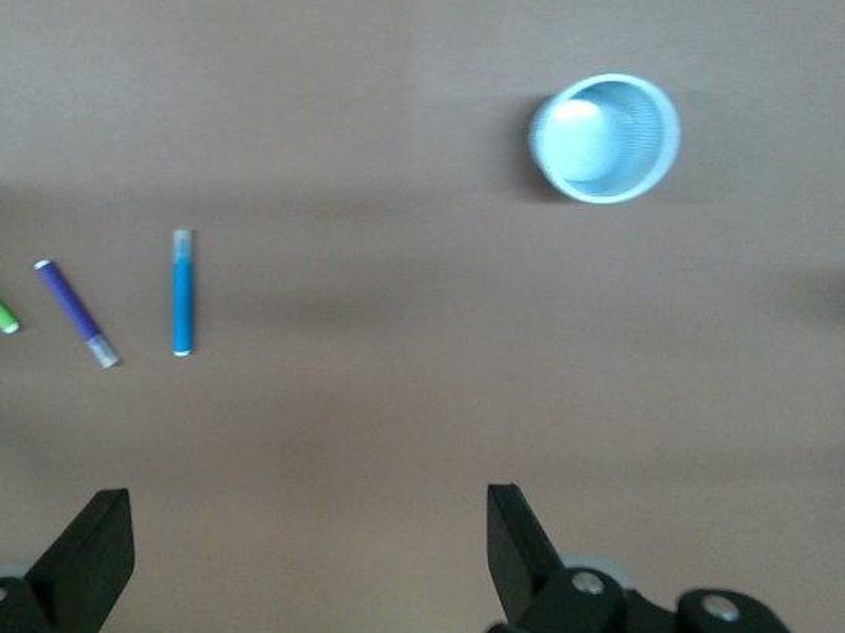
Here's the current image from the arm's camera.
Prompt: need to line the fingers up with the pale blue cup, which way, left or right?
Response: right

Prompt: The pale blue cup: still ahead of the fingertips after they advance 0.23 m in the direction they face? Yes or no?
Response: yes

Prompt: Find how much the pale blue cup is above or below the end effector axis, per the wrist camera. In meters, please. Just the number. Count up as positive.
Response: +0.135

